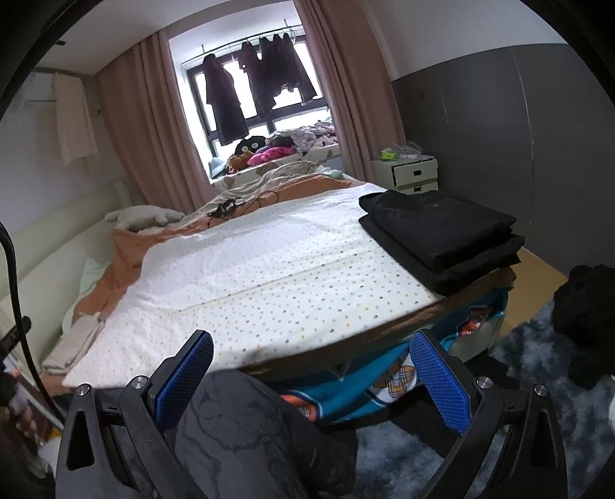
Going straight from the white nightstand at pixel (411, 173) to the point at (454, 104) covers 64.1 centimetres.
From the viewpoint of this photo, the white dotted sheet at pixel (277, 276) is 61.7 centimetres away.
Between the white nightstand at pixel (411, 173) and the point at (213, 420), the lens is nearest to the point at (213, 420).
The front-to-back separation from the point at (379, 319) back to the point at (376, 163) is 131.9 centimetres.
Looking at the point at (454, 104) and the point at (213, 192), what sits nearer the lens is the point at (454, 104).
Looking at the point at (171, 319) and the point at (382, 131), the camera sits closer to the point at (171, 319).
